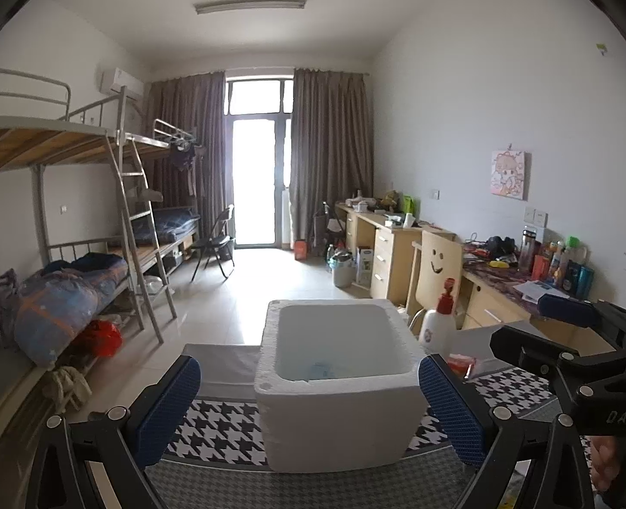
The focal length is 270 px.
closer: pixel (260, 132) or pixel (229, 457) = pixel (229, 457)
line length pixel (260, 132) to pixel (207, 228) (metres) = 1.59
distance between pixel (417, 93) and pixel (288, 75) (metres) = 1.99
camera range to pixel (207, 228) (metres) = 3.53
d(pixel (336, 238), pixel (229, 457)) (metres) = 3.09
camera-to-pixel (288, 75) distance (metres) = 3.23
